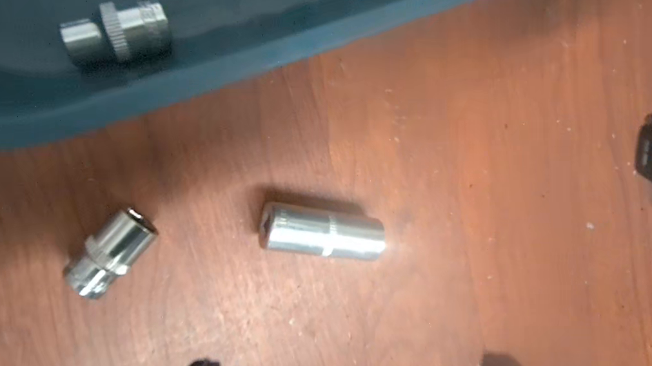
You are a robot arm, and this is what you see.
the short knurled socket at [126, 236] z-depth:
13.6cm.
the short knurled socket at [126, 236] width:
1.5cm.
